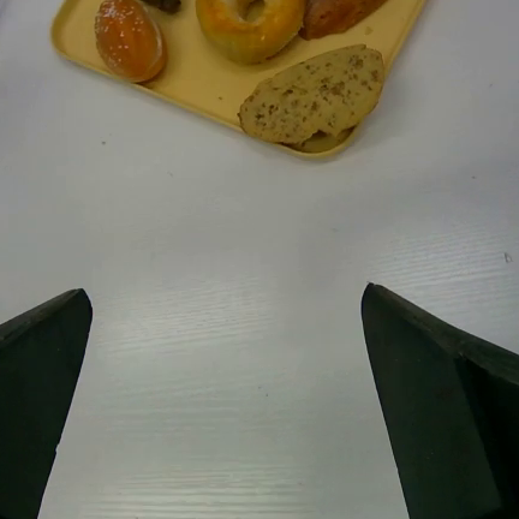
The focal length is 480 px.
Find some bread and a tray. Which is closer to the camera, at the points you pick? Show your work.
Bread: at (326, 94), depth ≈ 33.0 cm
Tray: at (197, 70), depth ≈ 40.1 cm
Compare the depths: 33.0 < 40.1
Closer to the camera: bread
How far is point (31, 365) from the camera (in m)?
0.111
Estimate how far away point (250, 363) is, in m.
0.340
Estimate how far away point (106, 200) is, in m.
0.399
